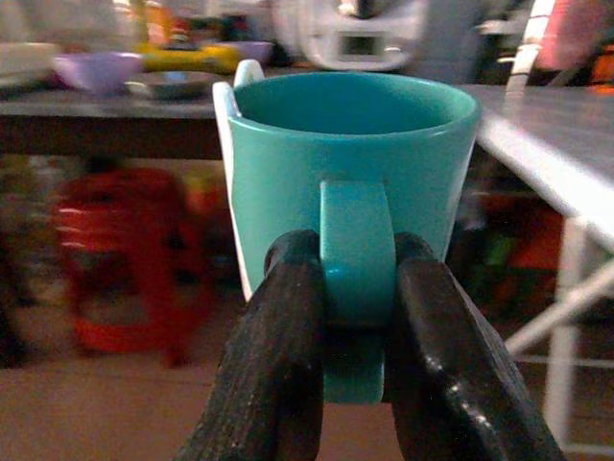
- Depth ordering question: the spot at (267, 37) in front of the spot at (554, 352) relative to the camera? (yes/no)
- No.
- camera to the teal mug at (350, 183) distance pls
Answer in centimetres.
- About 9.0 cm.
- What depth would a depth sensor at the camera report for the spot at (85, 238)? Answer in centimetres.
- The spot at (85, 238) sits about 90.5 cm away.
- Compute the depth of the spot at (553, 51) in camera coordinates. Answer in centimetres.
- It's roughly 81.1 cm from the lens.
